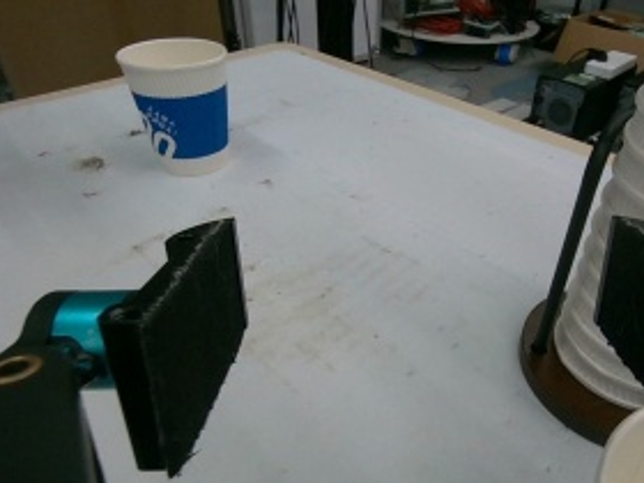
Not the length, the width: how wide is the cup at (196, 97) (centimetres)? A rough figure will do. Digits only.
7
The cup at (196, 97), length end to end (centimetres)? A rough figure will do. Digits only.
11
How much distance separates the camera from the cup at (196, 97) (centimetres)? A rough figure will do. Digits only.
38
